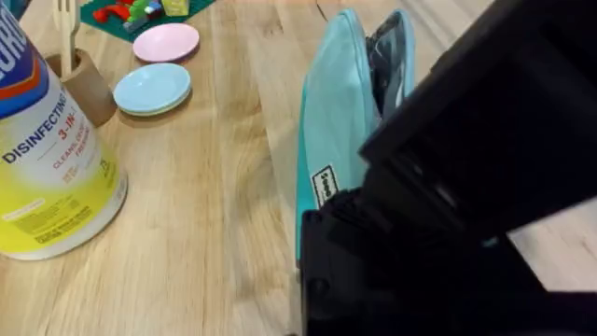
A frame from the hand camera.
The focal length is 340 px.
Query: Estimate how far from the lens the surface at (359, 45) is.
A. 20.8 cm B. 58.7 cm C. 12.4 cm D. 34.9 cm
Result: A
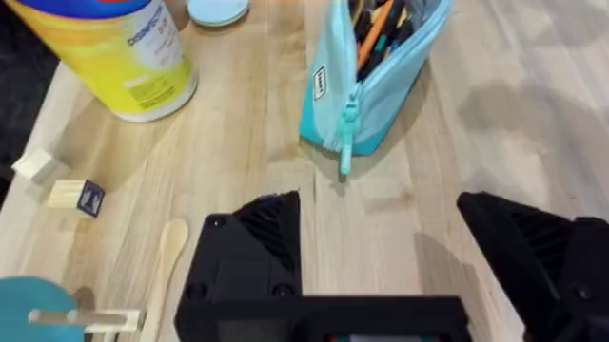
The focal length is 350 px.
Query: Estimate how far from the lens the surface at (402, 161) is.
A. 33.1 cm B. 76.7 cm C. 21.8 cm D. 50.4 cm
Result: A
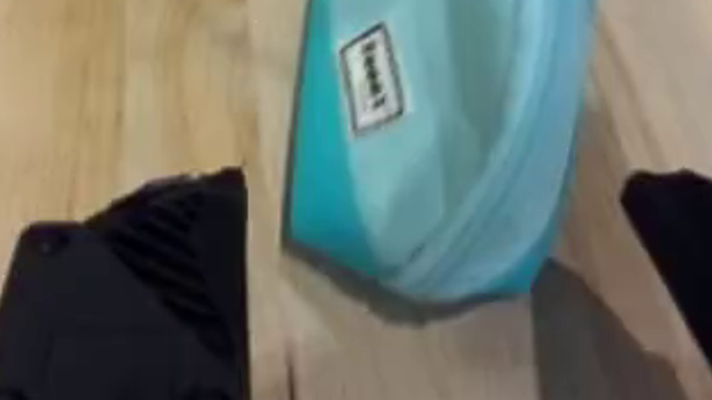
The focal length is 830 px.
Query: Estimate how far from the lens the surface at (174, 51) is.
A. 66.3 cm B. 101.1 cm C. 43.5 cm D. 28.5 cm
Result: D
